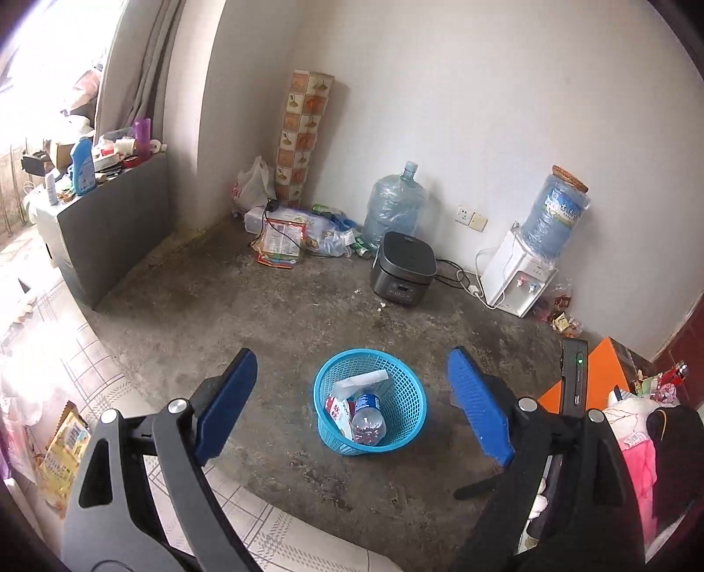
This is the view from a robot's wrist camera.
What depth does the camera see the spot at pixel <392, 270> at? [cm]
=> 101.8 cm.
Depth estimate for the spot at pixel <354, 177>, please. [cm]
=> 142.6 cm.
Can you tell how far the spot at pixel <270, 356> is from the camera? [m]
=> 0.798 m.
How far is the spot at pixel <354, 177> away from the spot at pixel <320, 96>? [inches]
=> 19.7 in.
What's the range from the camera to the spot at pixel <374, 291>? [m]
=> 1.135 m.
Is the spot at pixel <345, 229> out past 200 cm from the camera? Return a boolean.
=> False
